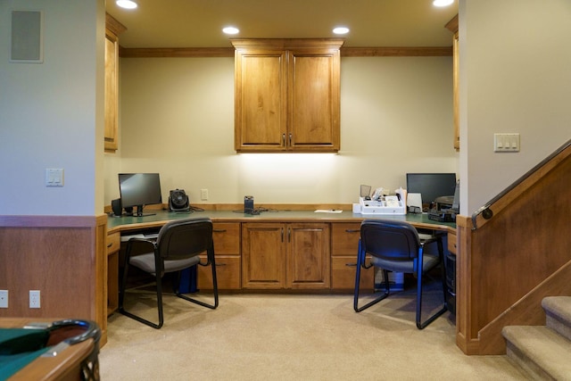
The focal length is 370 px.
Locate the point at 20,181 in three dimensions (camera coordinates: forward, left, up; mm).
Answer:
(2375, 1675, 57)

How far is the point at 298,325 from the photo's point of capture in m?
2.82

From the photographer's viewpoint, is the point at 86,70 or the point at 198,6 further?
the point at 198,6

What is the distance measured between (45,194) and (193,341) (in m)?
1.36

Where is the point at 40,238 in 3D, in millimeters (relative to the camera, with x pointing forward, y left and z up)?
(2375, 1551, -305)

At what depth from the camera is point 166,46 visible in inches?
155

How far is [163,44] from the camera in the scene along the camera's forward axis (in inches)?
152

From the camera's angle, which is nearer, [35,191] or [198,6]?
[35,191]

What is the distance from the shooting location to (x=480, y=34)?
235cm

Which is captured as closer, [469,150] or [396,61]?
[469,150]

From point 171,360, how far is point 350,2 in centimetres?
287

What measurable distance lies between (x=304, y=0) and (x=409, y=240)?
200cm

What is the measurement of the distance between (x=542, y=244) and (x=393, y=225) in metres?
0.91

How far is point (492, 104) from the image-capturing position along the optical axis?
2.36 m

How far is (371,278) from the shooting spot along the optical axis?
3.45m

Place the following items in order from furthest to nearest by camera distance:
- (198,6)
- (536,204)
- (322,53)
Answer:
(322,53)
(198,6)
(536,204)

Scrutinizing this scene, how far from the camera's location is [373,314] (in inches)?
119

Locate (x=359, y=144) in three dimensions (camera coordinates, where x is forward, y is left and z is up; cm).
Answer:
(404, -79, 49)

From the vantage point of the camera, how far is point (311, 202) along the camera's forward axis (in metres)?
4.08

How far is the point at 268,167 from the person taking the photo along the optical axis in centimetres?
407

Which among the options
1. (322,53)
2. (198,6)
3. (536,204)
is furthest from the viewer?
(322,53)

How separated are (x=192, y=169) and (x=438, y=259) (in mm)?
2604

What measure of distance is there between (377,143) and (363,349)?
227 cm
